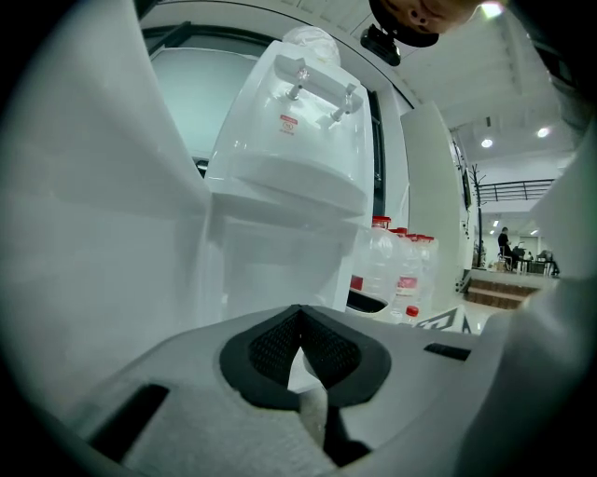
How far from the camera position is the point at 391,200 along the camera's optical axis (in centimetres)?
118.0

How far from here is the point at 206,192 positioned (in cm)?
14.1

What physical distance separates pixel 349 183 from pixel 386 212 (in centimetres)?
129.5

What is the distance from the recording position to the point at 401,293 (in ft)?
1.97

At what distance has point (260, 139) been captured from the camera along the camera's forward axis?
0.655 ft

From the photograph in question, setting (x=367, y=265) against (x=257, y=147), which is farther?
(x=367, y=265)

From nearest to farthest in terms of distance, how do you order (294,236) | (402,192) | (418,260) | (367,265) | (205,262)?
(205,262)
(294,236)
(367,265)
(418,260)
(402,192)

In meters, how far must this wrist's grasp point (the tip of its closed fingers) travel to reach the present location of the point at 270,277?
0.14

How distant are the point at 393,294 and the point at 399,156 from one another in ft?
4.40

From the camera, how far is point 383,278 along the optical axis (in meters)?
0.49

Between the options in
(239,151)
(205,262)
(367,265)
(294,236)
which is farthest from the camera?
(367,265)

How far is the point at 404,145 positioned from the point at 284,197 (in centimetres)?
160.4

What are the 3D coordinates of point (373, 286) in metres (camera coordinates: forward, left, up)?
(0.493, -0.292, -0.197)

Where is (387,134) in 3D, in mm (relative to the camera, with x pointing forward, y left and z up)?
(1217, -999, 1144)

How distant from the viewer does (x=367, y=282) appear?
501 millimetres

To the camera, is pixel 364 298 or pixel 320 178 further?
pixel 364 298

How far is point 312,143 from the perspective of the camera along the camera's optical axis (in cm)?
24.1

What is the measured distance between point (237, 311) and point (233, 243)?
0.12 metres

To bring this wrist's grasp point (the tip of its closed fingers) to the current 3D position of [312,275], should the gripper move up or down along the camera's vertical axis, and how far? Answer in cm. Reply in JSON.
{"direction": "down", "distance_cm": 2.4}

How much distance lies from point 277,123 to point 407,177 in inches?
53.53

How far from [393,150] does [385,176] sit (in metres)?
0.30

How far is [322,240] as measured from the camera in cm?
27.0

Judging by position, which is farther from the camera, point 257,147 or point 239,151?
point 257,147

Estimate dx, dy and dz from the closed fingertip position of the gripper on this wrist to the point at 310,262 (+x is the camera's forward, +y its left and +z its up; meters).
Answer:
(0.156, -0.014, 0.003)

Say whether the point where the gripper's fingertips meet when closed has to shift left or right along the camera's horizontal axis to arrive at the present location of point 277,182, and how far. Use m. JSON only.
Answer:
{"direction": "left", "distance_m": 0.035}

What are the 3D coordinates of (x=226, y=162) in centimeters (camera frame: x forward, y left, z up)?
(15.6, 9.2, 9.4)

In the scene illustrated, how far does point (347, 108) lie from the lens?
0.23 metres
